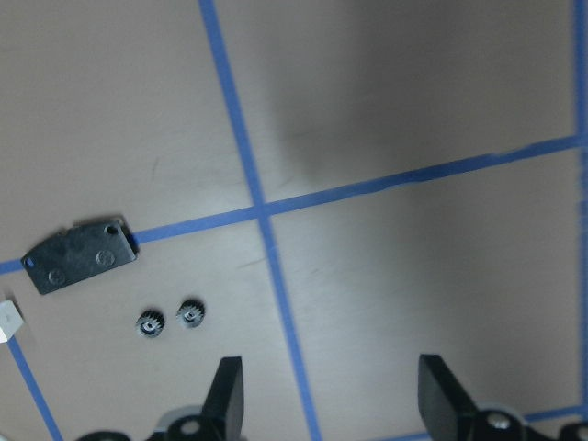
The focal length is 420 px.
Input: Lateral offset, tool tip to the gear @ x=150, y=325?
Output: It comes to 5.4 inches left.
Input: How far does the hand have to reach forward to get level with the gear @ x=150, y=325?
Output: Around 7.7 inches forward.
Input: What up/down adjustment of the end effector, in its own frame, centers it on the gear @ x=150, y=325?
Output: The gripper should go 2.0 inches down.
